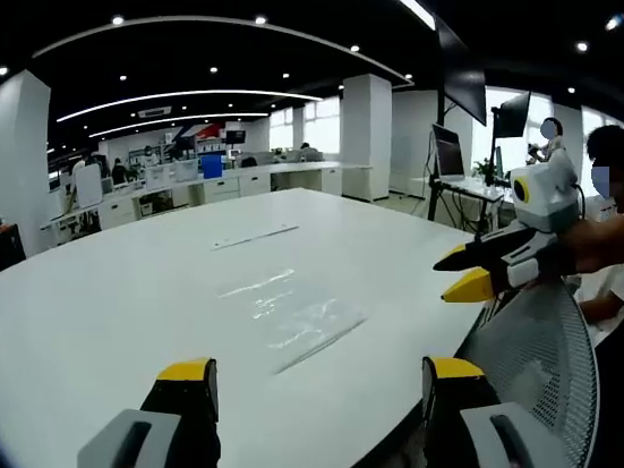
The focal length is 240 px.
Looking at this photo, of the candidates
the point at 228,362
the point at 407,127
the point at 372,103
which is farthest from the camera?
the point at 407,127

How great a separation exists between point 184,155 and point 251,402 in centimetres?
674.9

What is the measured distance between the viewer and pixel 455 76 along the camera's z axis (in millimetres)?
684

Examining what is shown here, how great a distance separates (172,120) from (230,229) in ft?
22.564

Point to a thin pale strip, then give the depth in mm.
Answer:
(256, 237), 689 mm

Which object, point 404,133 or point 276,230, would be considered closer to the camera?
point 276,230

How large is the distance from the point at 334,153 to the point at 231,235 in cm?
555.6

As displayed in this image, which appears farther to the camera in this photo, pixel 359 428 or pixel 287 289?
pixel 287 289

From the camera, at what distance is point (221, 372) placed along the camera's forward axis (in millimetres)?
249

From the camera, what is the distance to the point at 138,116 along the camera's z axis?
4492mm

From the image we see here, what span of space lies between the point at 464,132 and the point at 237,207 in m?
4.715

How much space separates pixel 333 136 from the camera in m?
5.727

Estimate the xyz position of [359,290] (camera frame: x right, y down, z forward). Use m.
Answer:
(0.088, 0.105, 0.431)

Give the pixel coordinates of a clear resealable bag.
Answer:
(301,320)

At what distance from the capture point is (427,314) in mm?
352

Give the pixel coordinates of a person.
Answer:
(621,237)

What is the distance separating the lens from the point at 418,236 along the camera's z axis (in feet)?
2.310

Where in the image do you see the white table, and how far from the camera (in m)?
(118,315), 0.321 m

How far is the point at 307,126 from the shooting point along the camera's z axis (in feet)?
20.549

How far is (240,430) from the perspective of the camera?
0.175m

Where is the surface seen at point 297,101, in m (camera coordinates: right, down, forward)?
(-0.429, -3.769, 6.058)
